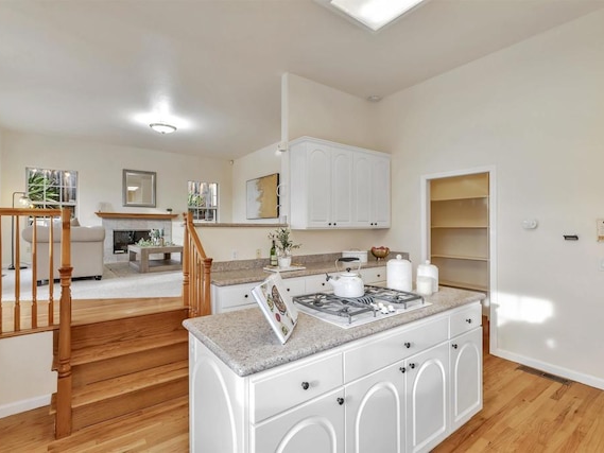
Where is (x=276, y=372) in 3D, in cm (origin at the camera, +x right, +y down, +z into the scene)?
(-10, 54, 114)

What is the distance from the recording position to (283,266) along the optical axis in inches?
133

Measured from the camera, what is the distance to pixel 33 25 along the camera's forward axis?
275 cm

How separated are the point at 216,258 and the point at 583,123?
3.64 metres

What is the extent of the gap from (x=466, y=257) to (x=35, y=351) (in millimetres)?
4855

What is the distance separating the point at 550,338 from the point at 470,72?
2877 mm

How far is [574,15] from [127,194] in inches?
317

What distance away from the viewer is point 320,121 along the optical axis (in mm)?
3980

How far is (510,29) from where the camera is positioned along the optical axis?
2977 mm

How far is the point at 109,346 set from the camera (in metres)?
2.58

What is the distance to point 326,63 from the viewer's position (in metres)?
3.49

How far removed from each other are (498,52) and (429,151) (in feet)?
3.85

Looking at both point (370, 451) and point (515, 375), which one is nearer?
point (370, 451)

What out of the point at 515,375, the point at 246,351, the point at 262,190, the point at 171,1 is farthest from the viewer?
the point at 262,190

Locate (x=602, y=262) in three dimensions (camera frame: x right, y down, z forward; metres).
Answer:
(2.54, 0.31, 2.74)

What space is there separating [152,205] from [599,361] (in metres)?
8.11

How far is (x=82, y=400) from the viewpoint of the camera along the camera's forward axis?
2131 mm

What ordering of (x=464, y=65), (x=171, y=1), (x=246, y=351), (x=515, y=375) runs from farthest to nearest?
(x=464, y=65)
(x=515, y=375)
(x=171, y=1)
(x=246, y=351)

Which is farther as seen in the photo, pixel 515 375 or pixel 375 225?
pixel 375 225

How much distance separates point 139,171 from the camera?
7.44m

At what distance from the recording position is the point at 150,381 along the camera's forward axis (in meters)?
2.41

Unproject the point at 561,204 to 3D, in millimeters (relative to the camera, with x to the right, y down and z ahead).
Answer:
(2363, -203, 2942)

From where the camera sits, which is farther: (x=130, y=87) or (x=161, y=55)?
(x=130, y=87)
